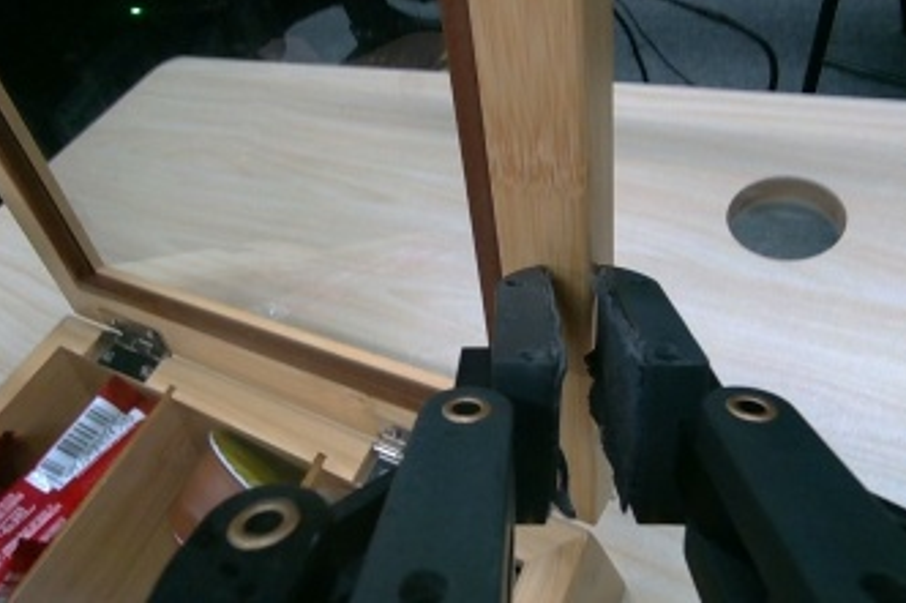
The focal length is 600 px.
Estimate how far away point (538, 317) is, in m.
0.078
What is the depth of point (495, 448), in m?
0.062
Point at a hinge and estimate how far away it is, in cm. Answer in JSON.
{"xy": [132, 350], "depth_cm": 22.0}
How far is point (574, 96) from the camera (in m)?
0.075
